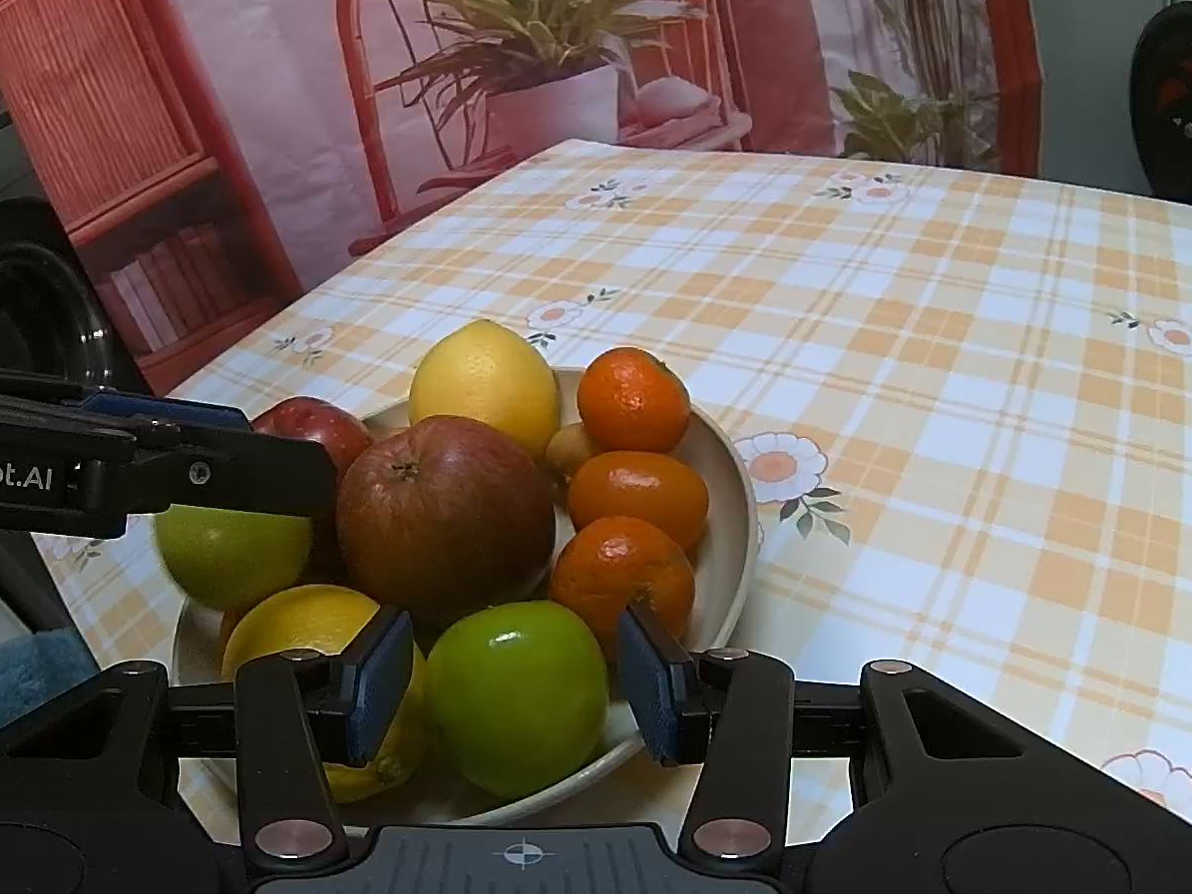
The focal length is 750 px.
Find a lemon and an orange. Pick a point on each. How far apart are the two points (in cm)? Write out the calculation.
Lemon: pixel (485, 372), depth ≈ 25.6 cm
Orange: pixel (639, 485), depth ≈ 21.4 cm
Difference in the image plane ≈ 5.9 cm
Depth difference = 25.6 - 21.4 = 4.2 cm
Straight-line distance = sqrt(difference in the image plane^2 + depth difference^2) = sqrt(5.9^2 + 4.2^2) = 7.2 cm
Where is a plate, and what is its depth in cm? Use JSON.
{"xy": [435, 795], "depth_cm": 18.5}
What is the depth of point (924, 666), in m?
0.174
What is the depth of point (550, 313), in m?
0.401
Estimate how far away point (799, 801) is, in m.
0.156
